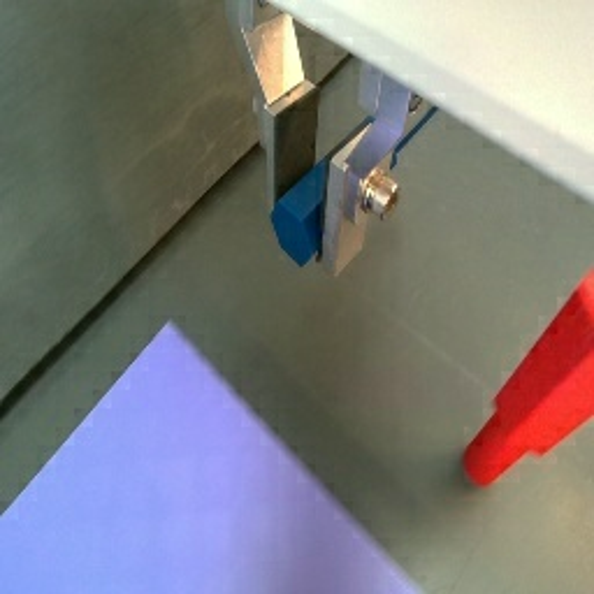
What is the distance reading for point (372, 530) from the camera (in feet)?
0.519

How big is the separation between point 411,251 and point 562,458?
0.110 metres

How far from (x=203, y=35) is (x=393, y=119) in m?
0.190

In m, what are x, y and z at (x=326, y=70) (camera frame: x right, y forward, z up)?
(0.030, 0.305, 0.145)

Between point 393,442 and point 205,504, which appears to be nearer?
point 205,504

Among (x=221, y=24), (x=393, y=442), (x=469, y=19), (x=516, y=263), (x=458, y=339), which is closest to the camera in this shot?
(x=469, y=19)

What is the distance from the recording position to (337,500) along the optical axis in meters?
0.164

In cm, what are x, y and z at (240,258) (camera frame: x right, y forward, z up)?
(-3.2, 23.1, 1.9)

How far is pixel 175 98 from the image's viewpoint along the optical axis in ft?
0.771

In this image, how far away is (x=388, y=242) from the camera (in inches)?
9.05

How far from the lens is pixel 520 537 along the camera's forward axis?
15.4 cm

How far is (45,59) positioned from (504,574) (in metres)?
0.292

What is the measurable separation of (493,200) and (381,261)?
0.286 feet

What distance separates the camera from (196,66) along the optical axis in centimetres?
24.2

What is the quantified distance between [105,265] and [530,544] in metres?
0.237

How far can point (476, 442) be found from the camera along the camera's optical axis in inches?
6.13

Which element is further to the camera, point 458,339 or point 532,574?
point 458,339

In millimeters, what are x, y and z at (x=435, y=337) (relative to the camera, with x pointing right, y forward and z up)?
(79, 198, -16)

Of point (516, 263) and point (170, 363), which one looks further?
point (516, 263)

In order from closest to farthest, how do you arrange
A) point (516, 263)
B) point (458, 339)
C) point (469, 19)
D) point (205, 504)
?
point (469, 19), point (205, 504), point (458, 339), point (516, 263)

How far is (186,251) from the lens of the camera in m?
0.235

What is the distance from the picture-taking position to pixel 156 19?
22.8 cm

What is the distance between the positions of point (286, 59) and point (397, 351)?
12.3 centimetres
